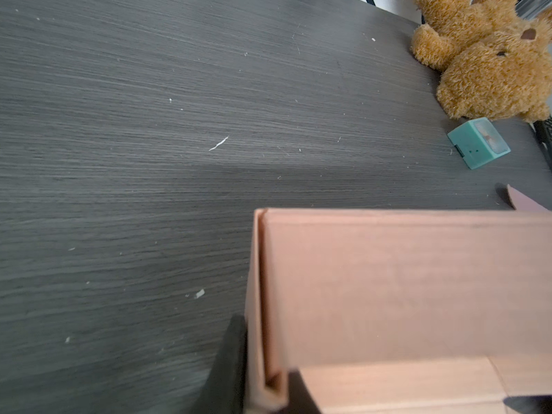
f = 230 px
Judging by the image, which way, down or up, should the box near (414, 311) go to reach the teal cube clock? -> Up
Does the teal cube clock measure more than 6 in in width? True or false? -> False
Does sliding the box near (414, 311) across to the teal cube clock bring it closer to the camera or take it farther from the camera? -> Farther
